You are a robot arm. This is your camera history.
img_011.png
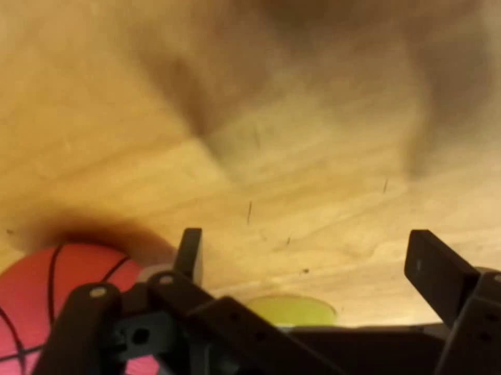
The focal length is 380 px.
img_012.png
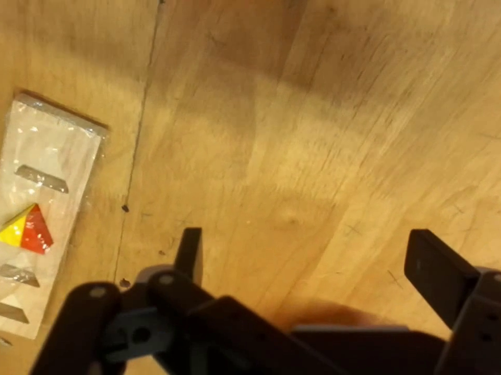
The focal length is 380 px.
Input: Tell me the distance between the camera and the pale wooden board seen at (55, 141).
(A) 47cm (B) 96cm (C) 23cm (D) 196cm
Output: (C) 23cm
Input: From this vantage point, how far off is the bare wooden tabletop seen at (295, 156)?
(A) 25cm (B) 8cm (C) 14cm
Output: (A) 25cm
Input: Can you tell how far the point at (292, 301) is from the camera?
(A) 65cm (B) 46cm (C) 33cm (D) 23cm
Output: (C) 33cm
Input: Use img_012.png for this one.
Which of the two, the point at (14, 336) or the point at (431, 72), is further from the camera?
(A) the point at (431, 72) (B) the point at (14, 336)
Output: (B) the point at (14, 336)
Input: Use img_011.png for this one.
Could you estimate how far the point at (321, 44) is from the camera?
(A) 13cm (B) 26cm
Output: (A) 13cm
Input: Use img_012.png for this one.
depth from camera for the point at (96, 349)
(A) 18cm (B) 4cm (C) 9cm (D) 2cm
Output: (C) 9cm
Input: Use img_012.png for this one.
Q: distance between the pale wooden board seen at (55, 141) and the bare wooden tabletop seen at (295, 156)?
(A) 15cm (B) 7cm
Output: (A) 15cm
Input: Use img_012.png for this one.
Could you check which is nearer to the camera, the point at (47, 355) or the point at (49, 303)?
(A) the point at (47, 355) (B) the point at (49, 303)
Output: (A) the point at (47, 355)
